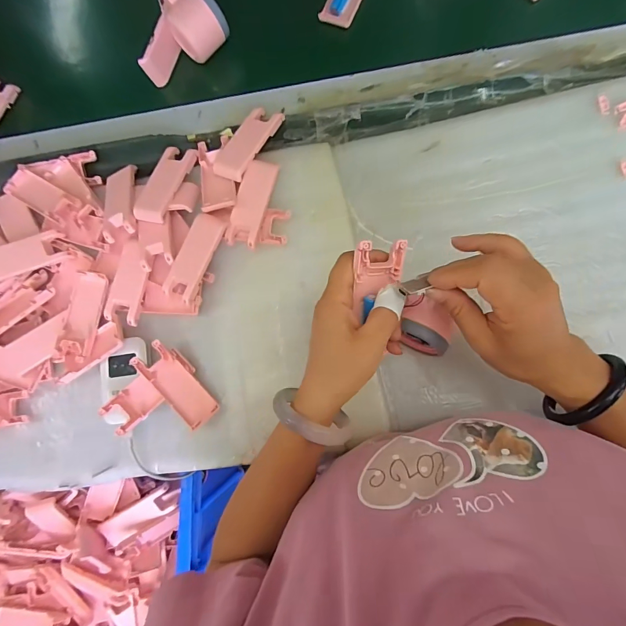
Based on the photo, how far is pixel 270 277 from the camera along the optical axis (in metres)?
0.413

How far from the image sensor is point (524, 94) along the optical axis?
0.403 m

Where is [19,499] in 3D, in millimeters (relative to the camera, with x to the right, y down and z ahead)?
(-395, 253, 484)

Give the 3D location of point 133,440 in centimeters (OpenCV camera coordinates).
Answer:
(-20.3, 14.6, 40.6)

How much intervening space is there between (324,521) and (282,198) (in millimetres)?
331

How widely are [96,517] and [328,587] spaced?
0.430m

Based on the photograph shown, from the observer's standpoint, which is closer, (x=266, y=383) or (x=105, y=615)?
(x=266, y=383)

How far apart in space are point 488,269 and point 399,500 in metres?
0.169

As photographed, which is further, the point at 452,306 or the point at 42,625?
the point at 42,625

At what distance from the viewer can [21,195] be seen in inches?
18.29

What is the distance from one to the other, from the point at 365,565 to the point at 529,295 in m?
0.196

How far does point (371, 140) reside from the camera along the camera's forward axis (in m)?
0.425

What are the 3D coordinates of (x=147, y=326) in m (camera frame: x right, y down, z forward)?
(-0.193, 0.017, 0.427)

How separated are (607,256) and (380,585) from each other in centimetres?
38.5

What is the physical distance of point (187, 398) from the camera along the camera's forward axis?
1.308ft

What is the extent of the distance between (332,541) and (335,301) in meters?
0.166

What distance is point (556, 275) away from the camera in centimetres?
37.4

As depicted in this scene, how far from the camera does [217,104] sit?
1.534 feet

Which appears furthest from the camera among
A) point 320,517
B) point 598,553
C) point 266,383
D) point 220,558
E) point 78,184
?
point 78,184

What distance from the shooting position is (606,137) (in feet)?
1.242

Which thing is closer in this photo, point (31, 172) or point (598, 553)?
point (598, 553)

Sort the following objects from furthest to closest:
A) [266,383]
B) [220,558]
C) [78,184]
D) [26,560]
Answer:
1. [26,560]
2. [78,184]
3. [266,383]
4. [220,558]

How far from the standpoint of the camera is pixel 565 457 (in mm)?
225
